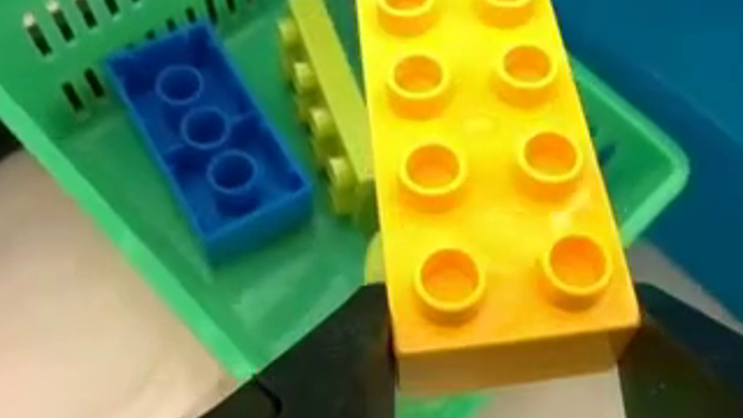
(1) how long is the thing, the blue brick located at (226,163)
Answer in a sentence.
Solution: Taking its longest dimension, the blue brick located at (226,163) measures about 0.068 metres.
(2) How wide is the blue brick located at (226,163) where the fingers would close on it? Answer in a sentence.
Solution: A grasp on the blue brick located at (226,163) requires a jaw opening of about 0.031 metres.
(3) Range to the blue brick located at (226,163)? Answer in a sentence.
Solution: The range from the camera to the blue brick located at (226,163) is 0.203 metres.
